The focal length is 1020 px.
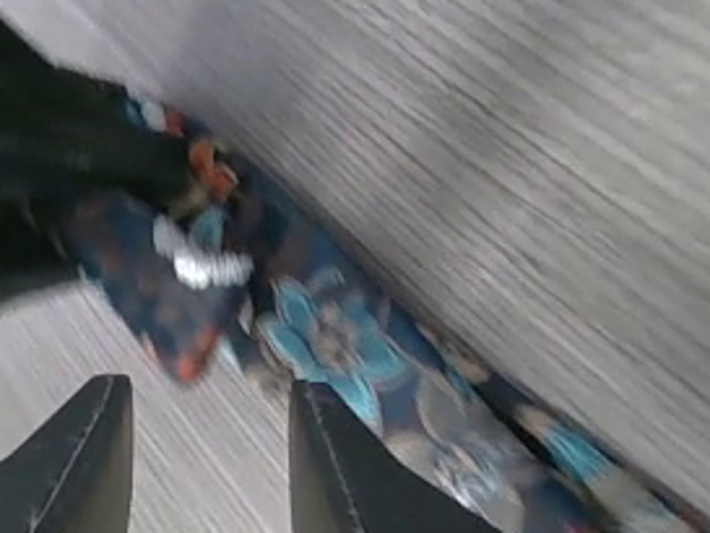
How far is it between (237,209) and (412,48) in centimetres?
5.6

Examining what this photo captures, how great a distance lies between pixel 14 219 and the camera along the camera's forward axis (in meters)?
0.240

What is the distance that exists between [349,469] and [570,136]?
0.105 m

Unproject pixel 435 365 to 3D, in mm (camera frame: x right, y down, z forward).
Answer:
(15, 19, 204)

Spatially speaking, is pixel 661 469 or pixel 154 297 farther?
pixel 154 297

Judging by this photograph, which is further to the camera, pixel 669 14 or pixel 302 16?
pixel 302 16

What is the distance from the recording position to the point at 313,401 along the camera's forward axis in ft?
0.431

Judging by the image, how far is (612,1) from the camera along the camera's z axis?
0.186m

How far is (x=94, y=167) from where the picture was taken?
0.223 meters

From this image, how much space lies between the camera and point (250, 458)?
253 mm

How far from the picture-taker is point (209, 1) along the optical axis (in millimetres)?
260

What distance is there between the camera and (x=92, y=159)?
0.223m

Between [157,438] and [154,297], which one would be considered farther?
[157,438]

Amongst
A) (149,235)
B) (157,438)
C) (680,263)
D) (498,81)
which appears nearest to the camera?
(680,263)

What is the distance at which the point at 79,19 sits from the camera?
0.985ft

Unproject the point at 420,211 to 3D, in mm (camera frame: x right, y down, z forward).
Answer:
(13, -11, 216)

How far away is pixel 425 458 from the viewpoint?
20.3 cm

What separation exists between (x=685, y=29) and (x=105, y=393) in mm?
114

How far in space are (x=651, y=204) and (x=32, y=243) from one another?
0.461ft

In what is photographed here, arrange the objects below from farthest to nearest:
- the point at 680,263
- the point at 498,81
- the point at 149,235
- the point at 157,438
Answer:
the point at 157,438, the point at 149,235, the point at 498,81, the point at 680,263

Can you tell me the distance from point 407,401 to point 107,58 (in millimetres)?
147

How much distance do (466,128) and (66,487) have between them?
0.131m

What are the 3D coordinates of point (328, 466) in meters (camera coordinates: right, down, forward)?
(-0.003, 0.021, 0.107)
